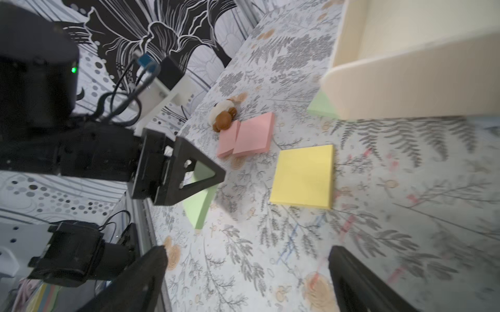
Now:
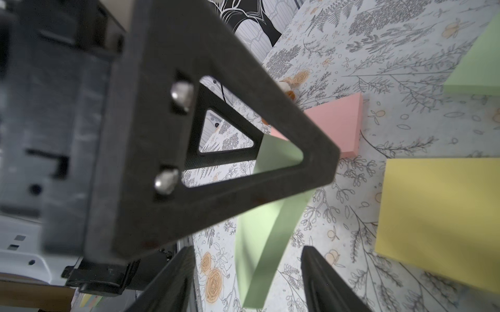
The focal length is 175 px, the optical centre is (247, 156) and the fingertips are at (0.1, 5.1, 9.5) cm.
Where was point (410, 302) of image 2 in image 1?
[283, 222]
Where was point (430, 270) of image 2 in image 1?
[290, 203]
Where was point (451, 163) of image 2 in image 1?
[305, 150]
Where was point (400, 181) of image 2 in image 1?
[284, 162]
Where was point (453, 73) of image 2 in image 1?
[310, 103]
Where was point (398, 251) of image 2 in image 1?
[279, 198]
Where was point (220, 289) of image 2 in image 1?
[179, 258]
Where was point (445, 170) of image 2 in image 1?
[303, 154]
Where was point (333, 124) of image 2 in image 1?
[256, 132]
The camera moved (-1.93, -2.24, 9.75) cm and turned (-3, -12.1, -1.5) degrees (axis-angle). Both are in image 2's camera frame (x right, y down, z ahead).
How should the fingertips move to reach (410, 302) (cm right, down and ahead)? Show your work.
Match in image 1: (283, 222)
Lens distortion: small
Without the rotation = (283, 222) rotated by (3, 12.1, 1.5) degrees = (321, 217)
Shift in x = 321 − 410 = -89 px
Pixels from centre = 321 − 247 = 74 px
Depth = (focal length × move right − pixels from centre × move ahead) / shift = (175 × (-1.93) − 74 × 9.75) / (-89) = (-337.75 − 721.5) / (-89) = -1059.25 / (-89) = 11.9 cm
Right of the camera ≈ 11.1 cm
Down from the camera ≈ 9.3 cm
From the fingertips = (right, down, depth) − fingertips = (11.1, 9.3, 11.9) − (0.1, 5.1, 9.5) = (11.0, 4.2, 2.4) cm
Between the fingers? no
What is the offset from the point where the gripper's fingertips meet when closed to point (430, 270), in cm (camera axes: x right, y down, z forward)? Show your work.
Match in image 1: (290, 203)
Lens distortion: small
Without the rotation = (290, 203) rotated by (3, 12.1, 1.5) degrees = (330, 198)
Shift in x = 330 − 430 = -100 px
Pixels from centre = 330 − 247 = 83 px
Depth = (focal length × move right − pixels from centre × move ahead) / shift = (175 × (-1.93) − 83 × 9.75) / (-100) = (-337.75 − 809.25) / (-100) = -1147 / (-100) = 11.5 cm
Right of the camera ≈ 12.1 cm
Down from the camera ≈ 7.0 cm
From the fingertips = (right, down, depth) − fingertips = (12.1, 7.0, 11.5) − (0.1, 5.1, 9.5) = (12.0, 1.9, 2.0) cm
Between the fingers? no
